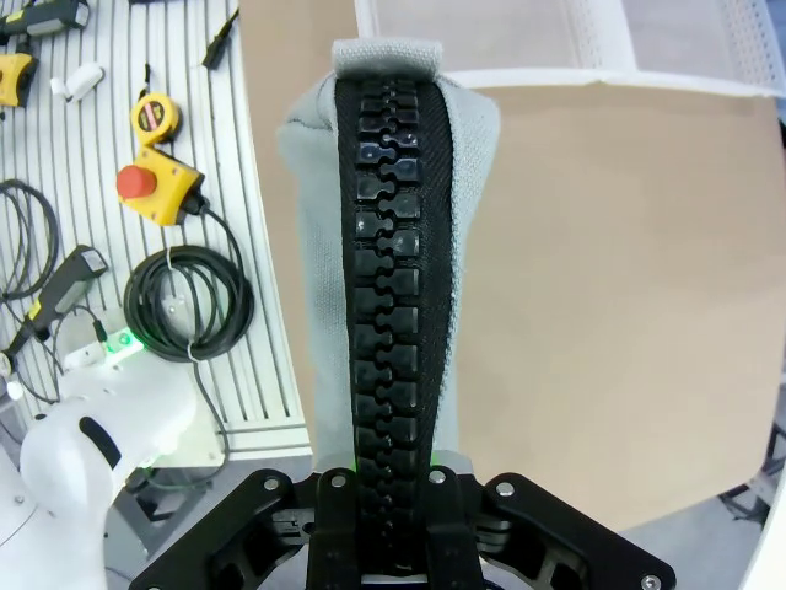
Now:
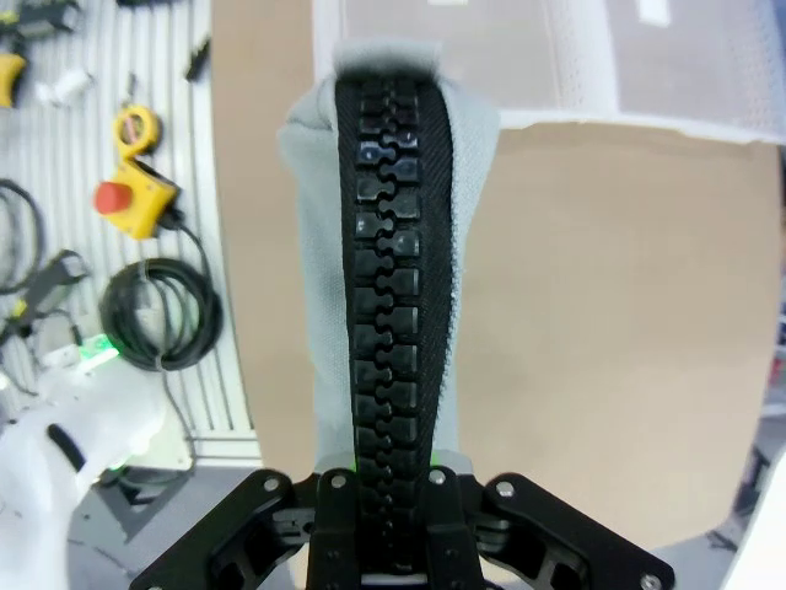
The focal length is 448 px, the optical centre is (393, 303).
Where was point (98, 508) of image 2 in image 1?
[117, 524]
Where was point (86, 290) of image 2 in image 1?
[106, 285]
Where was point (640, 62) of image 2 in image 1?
[647, 26]
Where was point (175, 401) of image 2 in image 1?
[206, 392]
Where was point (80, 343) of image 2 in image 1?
[103, 339]
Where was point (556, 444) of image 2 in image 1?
[602, 395]
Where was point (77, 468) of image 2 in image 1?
[113, 464]
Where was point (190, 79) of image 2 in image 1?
[209, 66]
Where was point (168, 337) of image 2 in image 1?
[198, 326]
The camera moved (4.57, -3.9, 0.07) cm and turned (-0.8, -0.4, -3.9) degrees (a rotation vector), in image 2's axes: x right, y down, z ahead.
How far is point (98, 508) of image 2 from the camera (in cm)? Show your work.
Same point in image 1: (117, 524)
Lens distortion: too large to triangulate
Depth ~ 106.5 cm
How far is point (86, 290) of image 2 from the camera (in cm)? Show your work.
Same point in image 1: (106, 285)
Lens distortion: too large to triangulate
Depth ~ 52.9 cm
